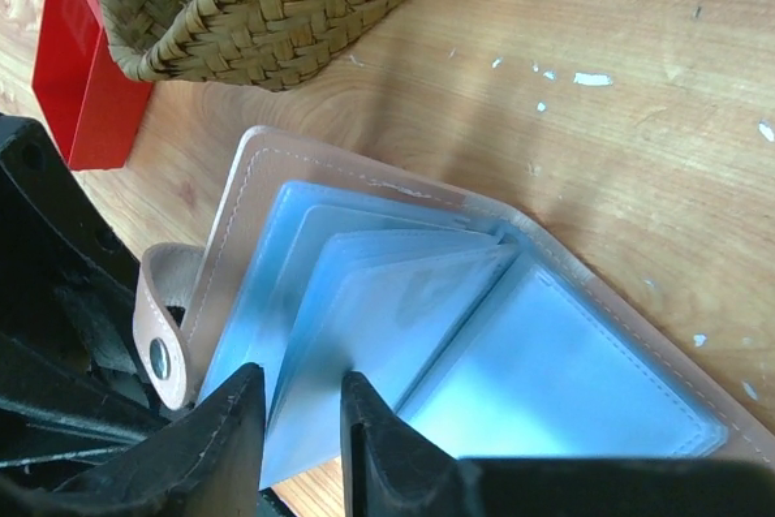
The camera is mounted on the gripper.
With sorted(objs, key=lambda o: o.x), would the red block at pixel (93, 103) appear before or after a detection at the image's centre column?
before
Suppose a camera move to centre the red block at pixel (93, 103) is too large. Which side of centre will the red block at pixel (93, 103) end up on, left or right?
right
